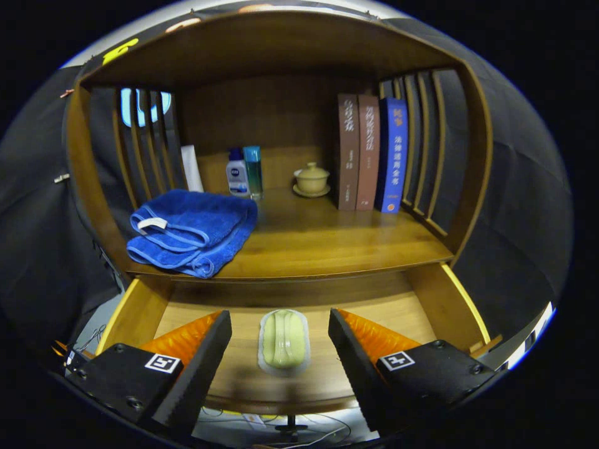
Order the white tube @ (x=192, y=169) and the folded blue towel @ (x=191, y=231) by distance to the camera: which is closest? Reply in plain English.
The folded blue towel is closer to the camera.

Order the countertop @ (x=326, y=240) and the small lidded cup @ (x=311, y=179) by distance to the camera: which is closest? Reply in plain English.
The countertop is closer to the camera.

Order the spot at pixel (x=203, y=225) and the taller teal bottle @ (x=253, y=169) by distance to the camera: which is closest? Reply in plain English.
The spot at pixel (x=203, y=225) is closer to the camera.

Order the spot at pixel (x=234, y=257) and the spot at pixel (x=276, y=140) by distance to the camera: which is closest? Reply in plain English.
The spot at pixel (x=234, y=257) is closer to the camera.

Order the spot at pixel (x=228, y=372) and the spot at pixel (x=392, y=104) by distance to the camera: which is closest? Reply in plain English.
The spot at pixel (x=228, y=372) is closer to the camera.

Order the spot at pixel (x=319, y=285) and the spot at pixel (x=416, y=263) by distance to the camera: which is closest? Reply in plain English.
The spot at pixel (x=416, y=263) is closer to the camera.

Roughly how far is the white tube @ (x=192, y=169) from the countertop @ (x=326, y=240) in the actual scene (inches)? A rough figure will do. Reply in plain English.
~14 inches

So how far is the folded blue towel @ (x=191, y=231) from the taller teal bottle @ (x=253, y=169) (inches)? A rough figure will do. Reply in plain English.
10 inches

